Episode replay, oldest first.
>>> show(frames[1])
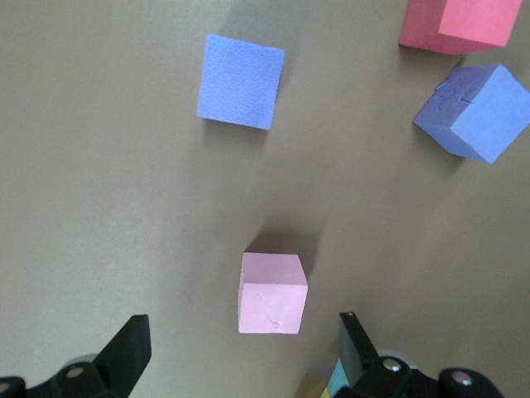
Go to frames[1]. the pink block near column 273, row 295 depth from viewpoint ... 30.9 centimeters
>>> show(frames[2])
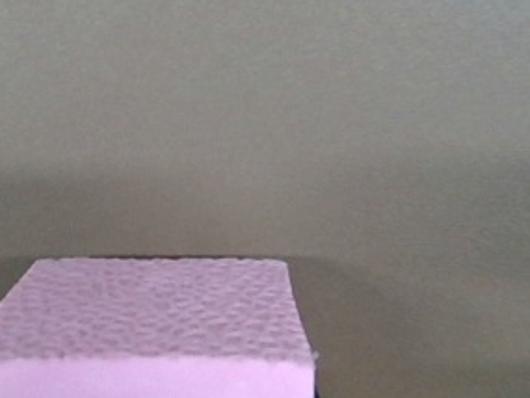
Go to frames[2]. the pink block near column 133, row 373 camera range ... 11.3 centimeters
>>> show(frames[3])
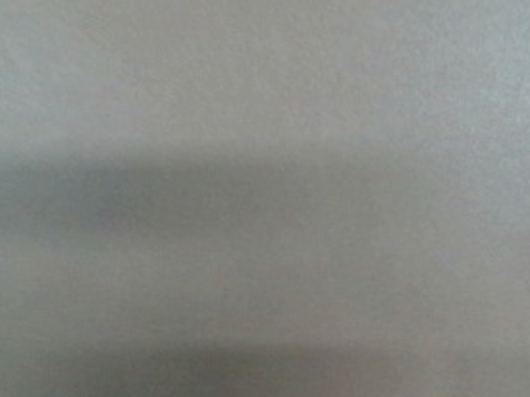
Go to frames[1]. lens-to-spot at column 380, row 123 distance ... 32.0 centimeters
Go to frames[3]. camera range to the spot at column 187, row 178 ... 29.6 centimeters
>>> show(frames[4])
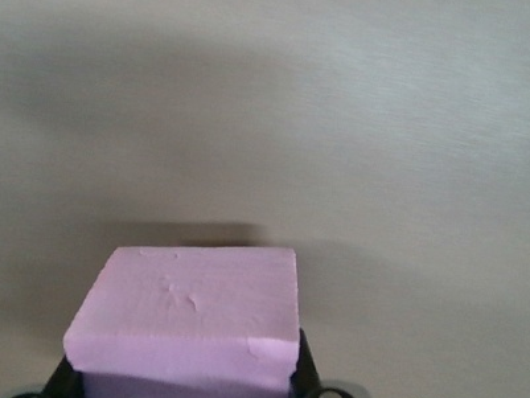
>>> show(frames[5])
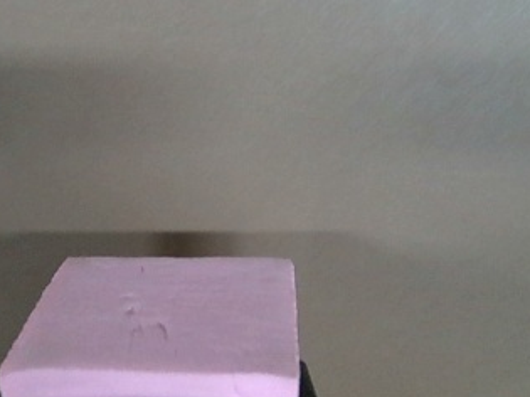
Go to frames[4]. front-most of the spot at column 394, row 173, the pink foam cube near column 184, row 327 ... The pink foam cube near column 184, row 327
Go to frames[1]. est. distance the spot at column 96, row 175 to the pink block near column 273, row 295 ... 20.9 centimeters
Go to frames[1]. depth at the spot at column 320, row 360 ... 43.0 centimeters
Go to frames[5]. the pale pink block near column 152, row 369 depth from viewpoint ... 12.8 centimeters
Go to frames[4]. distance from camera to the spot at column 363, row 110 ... 20.3 centimeters
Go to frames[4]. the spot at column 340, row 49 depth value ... 19.7 centimeters
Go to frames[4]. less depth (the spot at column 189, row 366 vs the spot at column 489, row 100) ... The spot at column 189, row 366
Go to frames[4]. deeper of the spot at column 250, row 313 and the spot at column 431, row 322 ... The spot at column 431, row 322
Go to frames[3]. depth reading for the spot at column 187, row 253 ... 29.9 centimeters
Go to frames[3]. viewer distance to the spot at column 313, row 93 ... 28.6 centimeters
